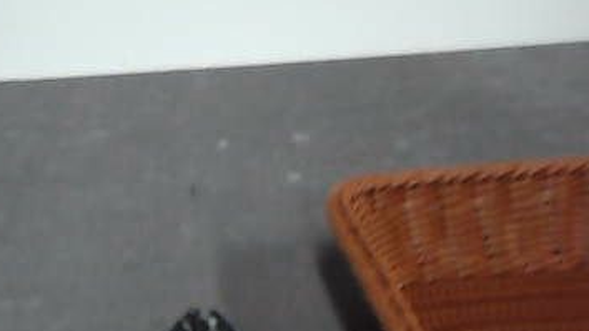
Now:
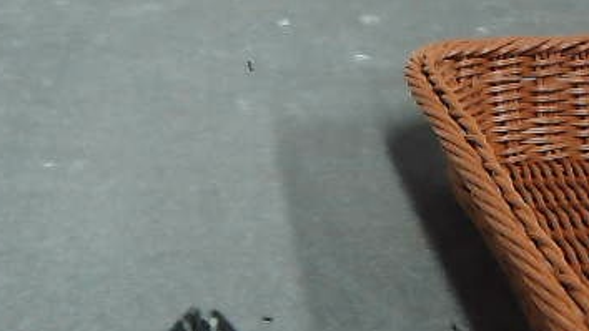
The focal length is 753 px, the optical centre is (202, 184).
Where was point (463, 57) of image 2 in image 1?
[376, 191]
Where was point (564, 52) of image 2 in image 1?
[464, 182]
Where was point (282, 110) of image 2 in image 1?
[222, 236]
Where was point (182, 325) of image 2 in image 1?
on the gripper
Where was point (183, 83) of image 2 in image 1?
[131, 213]
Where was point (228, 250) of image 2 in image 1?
out of view
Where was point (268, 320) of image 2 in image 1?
out of view
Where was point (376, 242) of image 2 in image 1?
out of view
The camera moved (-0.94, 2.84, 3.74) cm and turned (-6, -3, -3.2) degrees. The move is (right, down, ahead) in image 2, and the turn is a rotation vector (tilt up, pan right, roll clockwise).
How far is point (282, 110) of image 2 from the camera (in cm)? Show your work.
Same point in image 1: (222, 236)
Lens distortion: small
Corrected for the turn = (222, 236) rotated by (6, 3, 3.2) degrees = (261, 159)
Disparity in y = 159 - 110 = 49 px
Pixels from centre = 159 - 184 = -25 px
Depth = (focal length · move down - pixels from centre · move ahead) / disparity = (753 · 2.84 - (-25) · 3.74) / 49 = (2138.52 - (-93.5)) / 49 = 2232.02 / 49 = 45.6 cm
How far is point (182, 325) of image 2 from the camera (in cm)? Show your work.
Same point in image 1: it moves with the camera, so can't triangulate
Depth ≈ 12.4 cm
